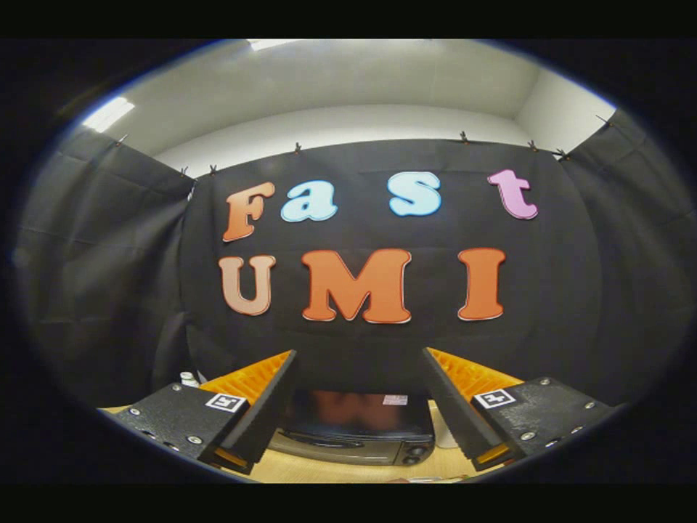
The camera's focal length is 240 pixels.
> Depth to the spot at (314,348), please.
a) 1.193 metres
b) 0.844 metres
b)
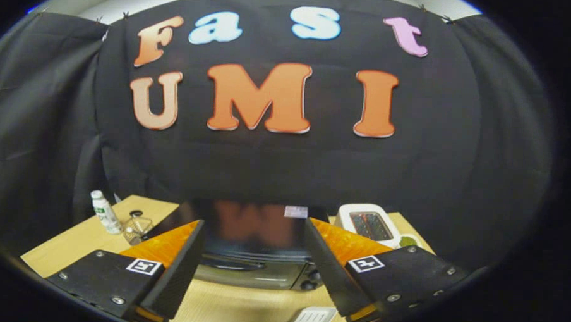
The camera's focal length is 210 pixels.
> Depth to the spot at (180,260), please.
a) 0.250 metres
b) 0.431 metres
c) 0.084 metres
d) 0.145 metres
c)
